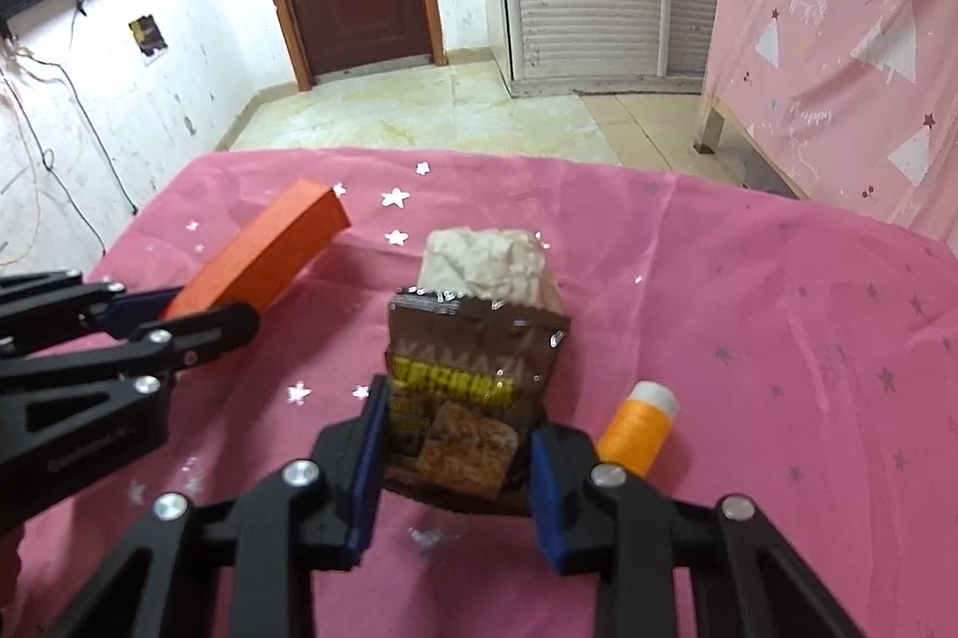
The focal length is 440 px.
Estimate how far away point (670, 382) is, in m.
0.139
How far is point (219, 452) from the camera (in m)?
0.140
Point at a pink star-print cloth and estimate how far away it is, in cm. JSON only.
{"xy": [820, 342], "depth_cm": 13.5}
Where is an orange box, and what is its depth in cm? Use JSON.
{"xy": [252, 272], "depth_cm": 16.1}
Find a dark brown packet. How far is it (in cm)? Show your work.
Location: (446, 339)
Opposite edges: (390, 391), (539, 415)
Span in the image = √((539 - 390)² + (415 - 391)²) = 151 px
Actual span ≈ 3.7 cm
Depth = focal length · actual span / span in the image = 440 · 3.7 / 151 = 10.8 cm
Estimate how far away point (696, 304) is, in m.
0.158
